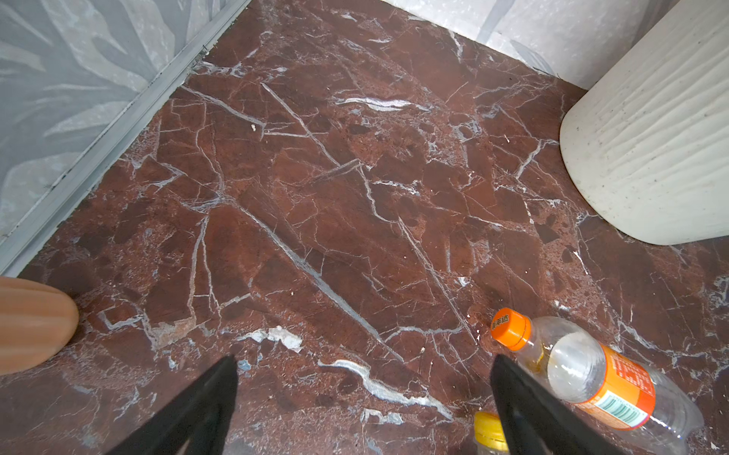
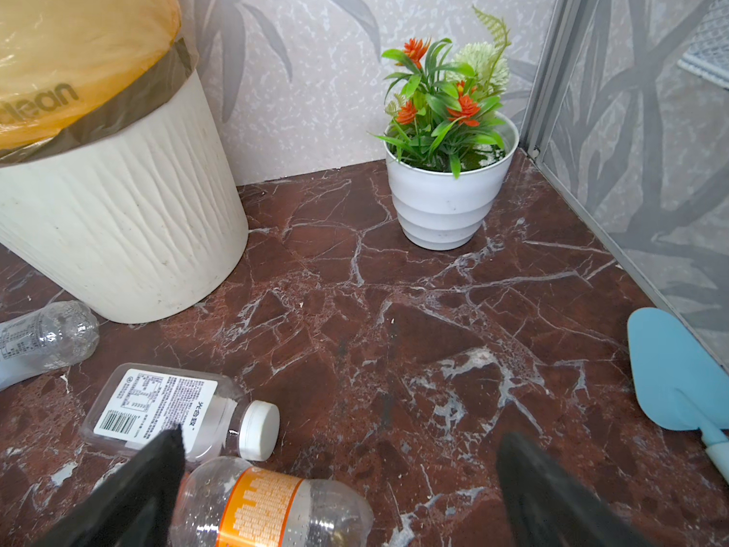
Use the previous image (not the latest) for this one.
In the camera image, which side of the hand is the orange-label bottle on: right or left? right
